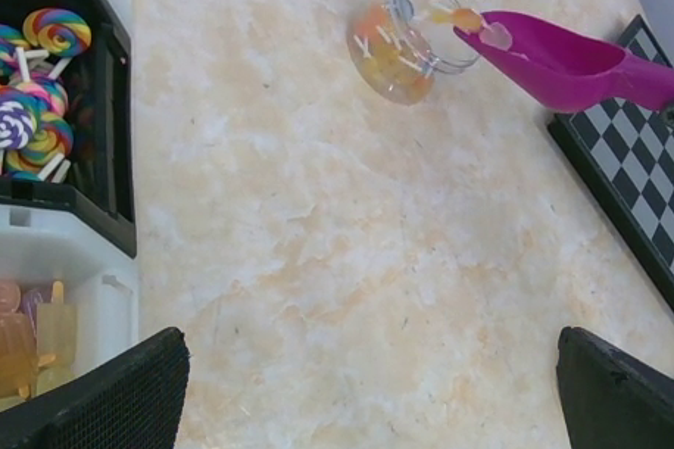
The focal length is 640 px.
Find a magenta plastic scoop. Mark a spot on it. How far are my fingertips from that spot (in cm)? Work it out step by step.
Where the fingertips would meet: pixel (372, 345), depth ~ 14.9 cm
Magenta plastic scoop: pixel (571, 69), depth ~ 41.9 cm
Forward = object depth - fingertip depth = 41.9 - 14.9 = 27.0 cm
Right of the fingertips ~ 13.2 cm
Down from the fingertips ~ -14.6 cm
Distance = sqrt(forward**2 + right**2 + down**2) = sqrt(27.0**2 + 13.2**2 + (-14.6)**2) = 33.4 cm
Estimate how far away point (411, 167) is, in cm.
47.2
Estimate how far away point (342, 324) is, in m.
0.387
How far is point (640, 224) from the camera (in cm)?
61.6
